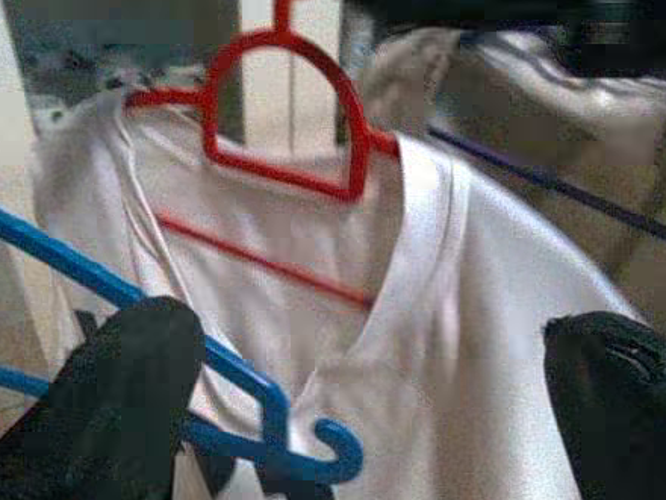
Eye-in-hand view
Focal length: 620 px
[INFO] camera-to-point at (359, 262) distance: 299 mm
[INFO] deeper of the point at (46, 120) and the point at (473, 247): the point at (46, 120)
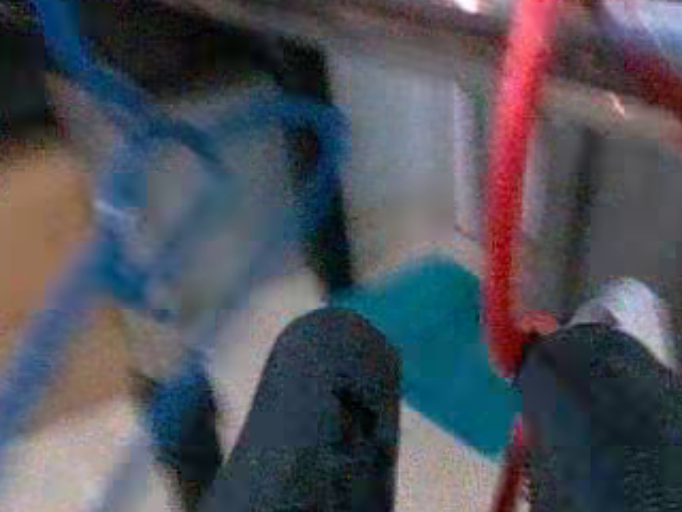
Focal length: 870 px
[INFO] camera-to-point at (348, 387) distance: 80 mm
